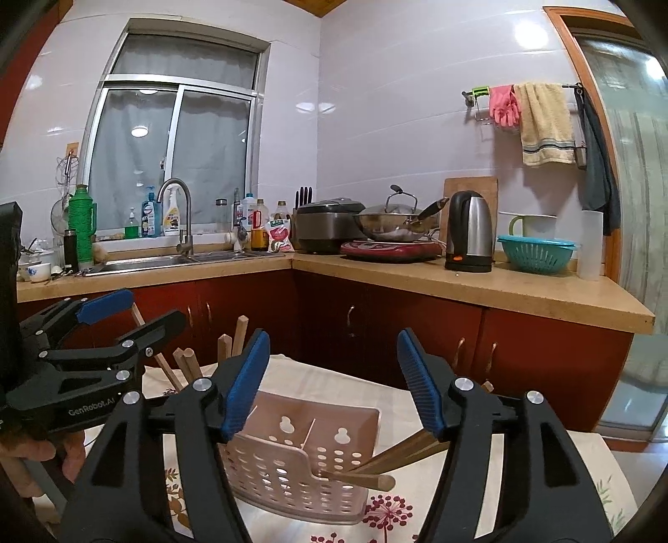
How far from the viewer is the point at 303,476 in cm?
16.3

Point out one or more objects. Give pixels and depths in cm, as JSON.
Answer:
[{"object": "basket", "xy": [292, 464], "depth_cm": 16.0}]

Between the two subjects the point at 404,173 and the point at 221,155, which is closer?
the point at 404,173

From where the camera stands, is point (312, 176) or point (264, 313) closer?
point (264, 313)

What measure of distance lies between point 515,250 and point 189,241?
133.0 cm

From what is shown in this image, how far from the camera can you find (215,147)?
1405mm

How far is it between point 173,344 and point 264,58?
6.182 ft

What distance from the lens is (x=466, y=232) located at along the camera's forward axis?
2.066 feet

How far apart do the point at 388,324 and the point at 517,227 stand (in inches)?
21.46

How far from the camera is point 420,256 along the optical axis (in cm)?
85.0

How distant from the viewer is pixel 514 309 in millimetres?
414

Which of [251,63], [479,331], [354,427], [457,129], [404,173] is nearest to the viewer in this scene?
[354,427]

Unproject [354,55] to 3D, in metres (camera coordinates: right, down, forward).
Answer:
(0.139, -1.470, 1.312)

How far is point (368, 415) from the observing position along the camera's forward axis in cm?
20.2

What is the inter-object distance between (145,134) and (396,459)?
1.783 meters

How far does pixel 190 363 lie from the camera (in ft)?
0.400

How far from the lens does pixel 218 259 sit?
2.996ft

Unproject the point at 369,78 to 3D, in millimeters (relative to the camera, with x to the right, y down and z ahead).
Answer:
(218, -1182, 1264)
